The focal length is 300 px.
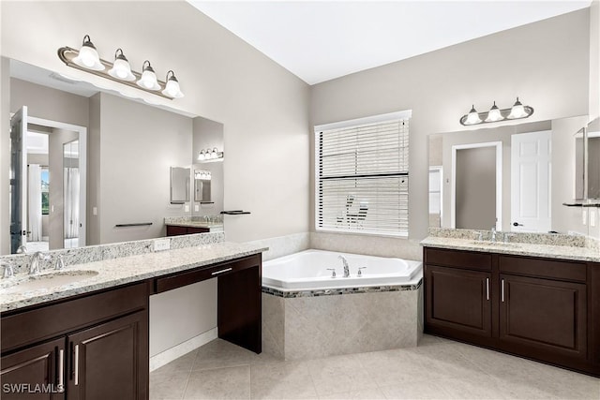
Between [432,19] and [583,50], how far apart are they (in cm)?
128

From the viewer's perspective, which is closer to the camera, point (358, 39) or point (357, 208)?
point (358, 39)

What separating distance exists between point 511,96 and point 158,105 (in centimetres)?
311

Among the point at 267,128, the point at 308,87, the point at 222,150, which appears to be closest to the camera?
the point at 222,150

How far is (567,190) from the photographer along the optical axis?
253 cm

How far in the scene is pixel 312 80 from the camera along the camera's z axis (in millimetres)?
3898

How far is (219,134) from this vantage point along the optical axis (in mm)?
2719

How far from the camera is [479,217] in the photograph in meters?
2.93

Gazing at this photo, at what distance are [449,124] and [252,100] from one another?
2063 millimetres

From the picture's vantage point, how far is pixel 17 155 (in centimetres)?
157

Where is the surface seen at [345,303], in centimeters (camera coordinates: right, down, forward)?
(37, 85, 247)

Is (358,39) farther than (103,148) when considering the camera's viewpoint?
Yes

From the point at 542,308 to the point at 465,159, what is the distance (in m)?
1.44

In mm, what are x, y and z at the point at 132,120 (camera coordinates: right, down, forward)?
(-1178, -561, 2111)

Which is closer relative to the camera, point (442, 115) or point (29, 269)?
point (29, 269)

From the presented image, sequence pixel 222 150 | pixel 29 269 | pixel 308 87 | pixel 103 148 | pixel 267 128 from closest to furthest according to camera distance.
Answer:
1. pixel 29 269
2. pixel 103 148
3. pixel 222 150
4. pixel 267 128
5. pixel 308 87

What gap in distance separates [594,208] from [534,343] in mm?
1156

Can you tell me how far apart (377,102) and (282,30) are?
4.51 feet

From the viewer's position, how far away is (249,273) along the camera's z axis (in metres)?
2.46

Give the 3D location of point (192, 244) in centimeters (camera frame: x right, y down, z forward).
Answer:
(-89, 37, 248)

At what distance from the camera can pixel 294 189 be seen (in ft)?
12.4

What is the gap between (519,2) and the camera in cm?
246

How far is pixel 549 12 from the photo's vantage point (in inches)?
102
